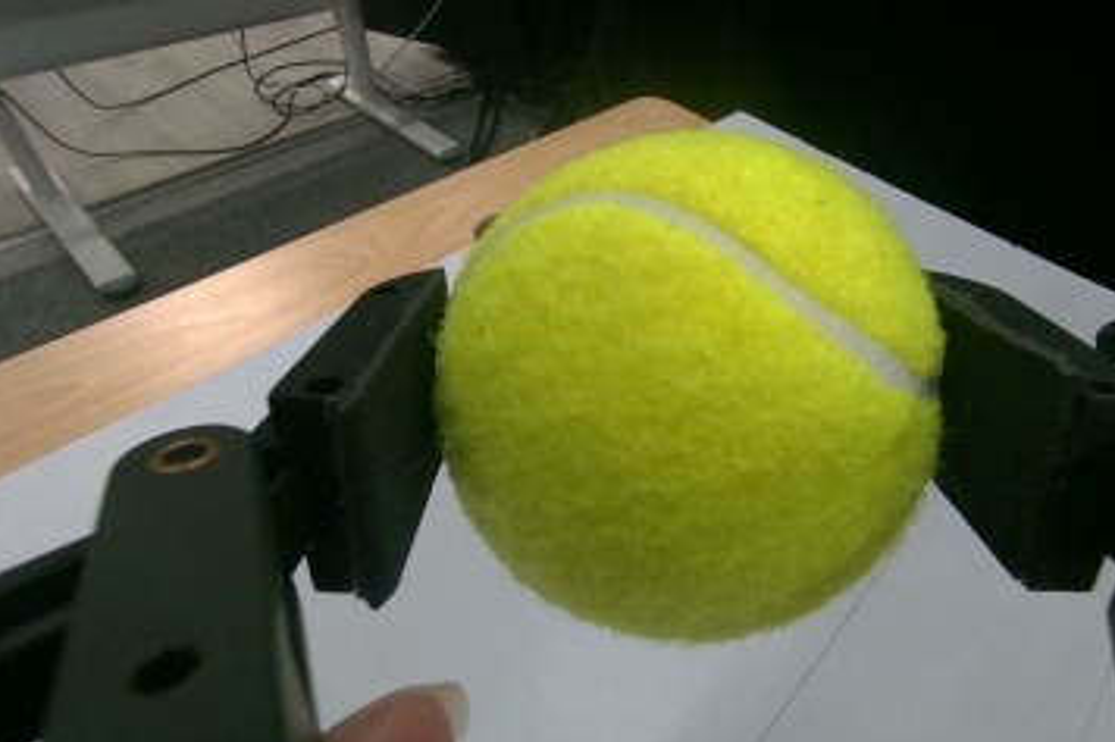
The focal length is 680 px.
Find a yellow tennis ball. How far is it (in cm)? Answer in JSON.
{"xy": [690, 383], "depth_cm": 7.7}
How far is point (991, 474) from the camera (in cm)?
9.0
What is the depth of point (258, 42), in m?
2.13
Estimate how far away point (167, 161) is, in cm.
166.1
